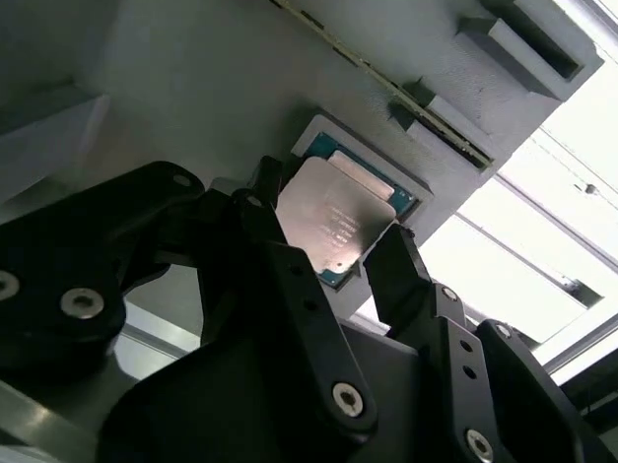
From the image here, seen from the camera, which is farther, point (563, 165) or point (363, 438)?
point (563, 165)

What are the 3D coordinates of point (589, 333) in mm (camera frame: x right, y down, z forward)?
(152, 55, 210)

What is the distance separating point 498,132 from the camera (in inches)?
5.94

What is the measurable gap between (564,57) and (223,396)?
0.135 m

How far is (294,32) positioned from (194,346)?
169 millimetres

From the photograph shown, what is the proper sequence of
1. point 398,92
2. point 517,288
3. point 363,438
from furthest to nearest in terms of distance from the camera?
1. point 517,288
2. point 398,92
3. point 363,438

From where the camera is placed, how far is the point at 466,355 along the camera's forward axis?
89 mm

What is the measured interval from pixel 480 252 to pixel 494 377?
97mm

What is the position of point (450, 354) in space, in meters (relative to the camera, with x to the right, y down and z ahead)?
(0.031, 0.027, 0.086)

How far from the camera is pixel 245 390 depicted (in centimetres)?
6.6

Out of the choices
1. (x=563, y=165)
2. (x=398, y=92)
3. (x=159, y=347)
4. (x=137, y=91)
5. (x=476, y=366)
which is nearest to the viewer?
(x=476, y=366)

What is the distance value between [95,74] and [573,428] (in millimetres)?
179

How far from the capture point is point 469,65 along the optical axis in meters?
0.139

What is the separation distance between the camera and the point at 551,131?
159 millimetres

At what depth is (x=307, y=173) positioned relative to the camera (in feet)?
0.479

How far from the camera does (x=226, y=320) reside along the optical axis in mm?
92

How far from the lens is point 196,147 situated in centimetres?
15.6

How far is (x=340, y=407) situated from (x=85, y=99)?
0.452ft

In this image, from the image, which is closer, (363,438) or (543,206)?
(363,438)

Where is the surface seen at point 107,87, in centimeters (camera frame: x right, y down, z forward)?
(-7.6, -5.5, 14.5)

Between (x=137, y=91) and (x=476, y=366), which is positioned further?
(x=137, y=91)

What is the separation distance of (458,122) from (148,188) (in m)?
0.097

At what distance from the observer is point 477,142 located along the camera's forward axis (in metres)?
0.129
